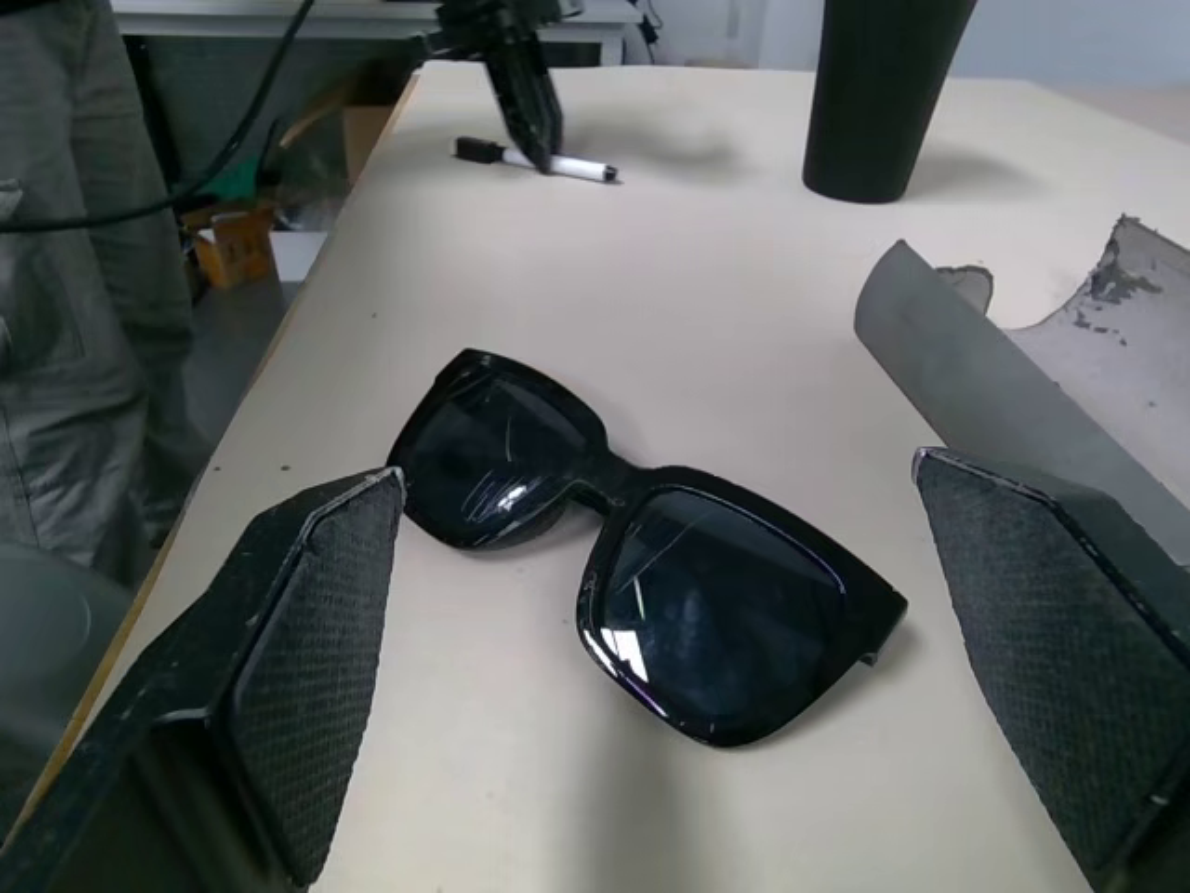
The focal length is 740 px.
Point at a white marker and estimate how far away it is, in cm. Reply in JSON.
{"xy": [473, 149], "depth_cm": 43.7}
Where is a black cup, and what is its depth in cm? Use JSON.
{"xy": [885, 56], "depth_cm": 35.7}
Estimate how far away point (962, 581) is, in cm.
9.1
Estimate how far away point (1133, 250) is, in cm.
26.6
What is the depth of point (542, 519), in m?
0.180
